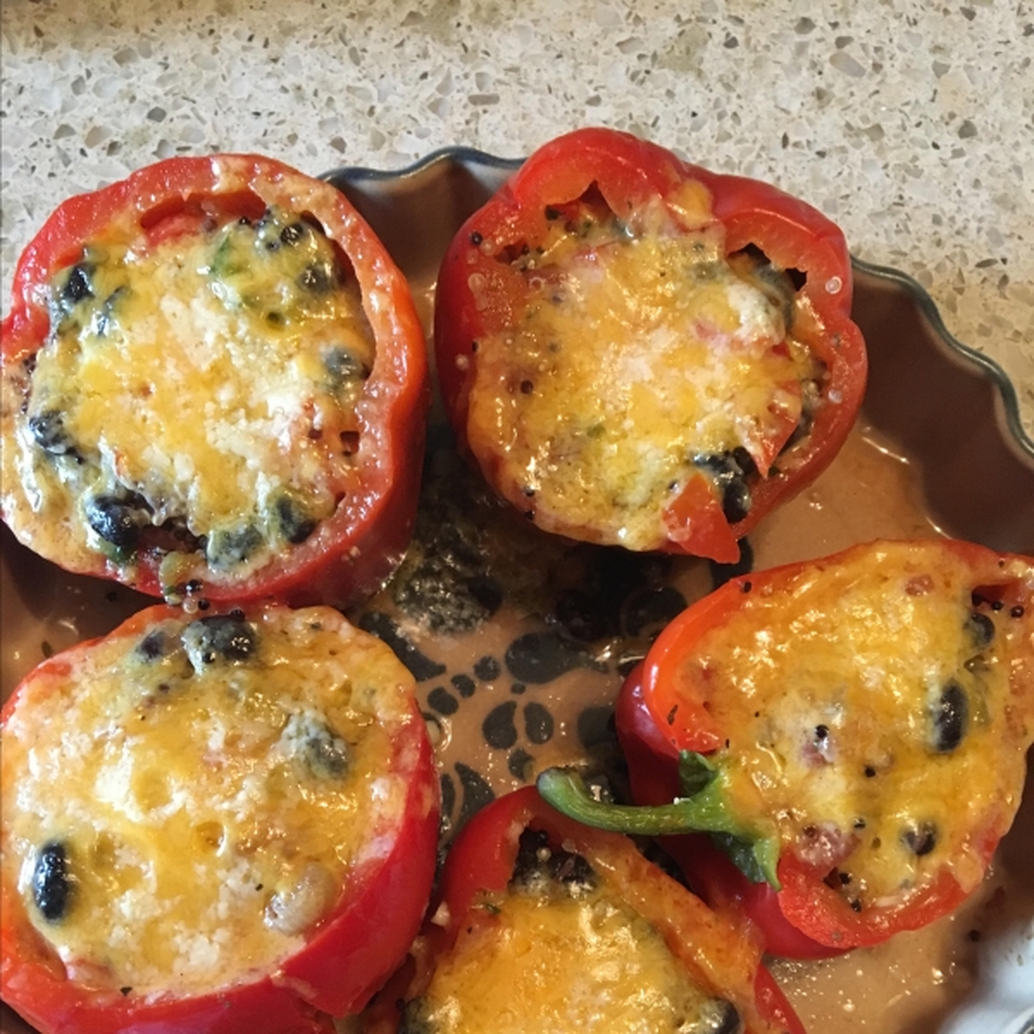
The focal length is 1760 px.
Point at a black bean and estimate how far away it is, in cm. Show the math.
Pixel: (52, 881)
Opposite edges: (52, 841), (52, 921)
Apparent span = 921 - 841 = 80 px
Physical span: about 1.4 cm
Depth = focal length * physical span / apparent span = 1760 * 1.4 / 80 = 30.8 cm
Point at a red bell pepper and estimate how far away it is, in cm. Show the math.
Pixel: (617, 878)
Opposite edges: (438, 888), (759, 950)
Apparent span = sqrt((759 - 438)^2 + (950 - 888)^2) = 327 px
Physical span: about 6.2 cm
Depth = focal length * physical span / apparent span = 1760 * 6.2 / 327 = 33.4 cm
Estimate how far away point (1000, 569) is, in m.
0.339
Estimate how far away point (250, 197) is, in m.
0.345
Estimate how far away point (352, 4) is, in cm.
41.5
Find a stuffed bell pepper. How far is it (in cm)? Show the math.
Pixel: (571, 943)
Opposite edges: (429, 922), (771, 977)
Apparent span = sqrt((771 - 429)^2 + (977 - 922)^2) = 346 px
Physical span: about 6.5 cm
Depth = focal length * physical span / apparent span = 1760 * 6.5 / 346 = 33.1 cm
